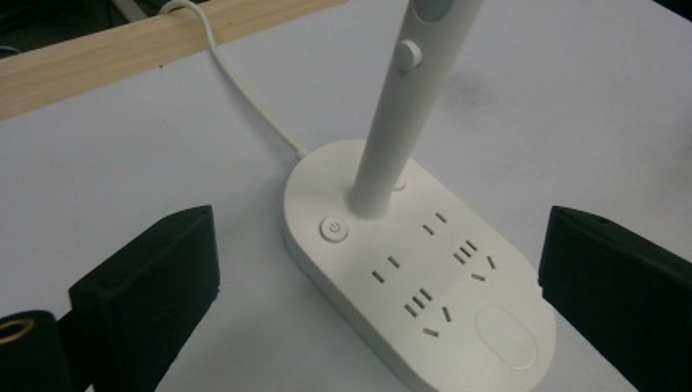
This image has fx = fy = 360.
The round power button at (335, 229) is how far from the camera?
That's 20.0cm.

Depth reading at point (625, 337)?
About 7.0cm.

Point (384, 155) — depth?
Looks like 16.2cm.

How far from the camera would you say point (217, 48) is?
Around 30.9cm.

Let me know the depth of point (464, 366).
Roughly 17.5cm from the viewpoint.

